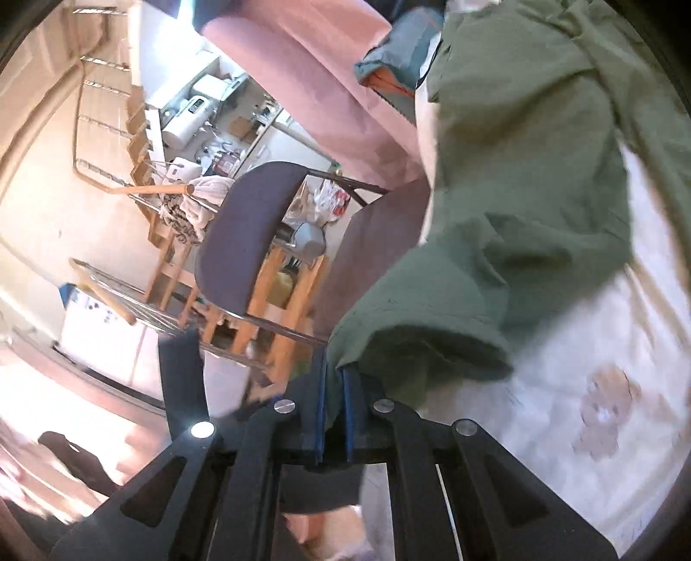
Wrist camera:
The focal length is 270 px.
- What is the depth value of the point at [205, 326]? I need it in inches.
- Approx. 66 in
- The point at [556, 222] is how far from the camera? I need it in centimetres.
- Approx. 13 cm
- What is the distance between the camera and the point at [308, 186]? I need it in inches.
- Approx. 82 in
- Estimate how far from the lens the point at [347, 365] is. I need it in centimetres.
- Approx. 10 cm
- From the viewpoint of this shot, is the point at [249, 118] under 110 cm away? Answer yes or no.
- No
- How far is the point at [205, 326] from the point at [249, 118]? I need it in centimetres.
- Approx. 230 cm
